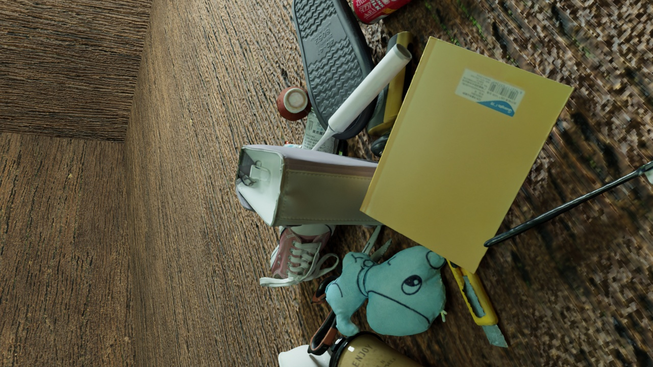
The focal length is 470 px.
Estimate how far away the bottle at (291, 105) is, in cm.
76.9
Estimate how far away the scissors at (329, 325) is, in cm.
67.0
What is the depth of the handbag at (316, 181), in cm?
60.7
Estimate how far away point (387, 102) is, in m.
0.579
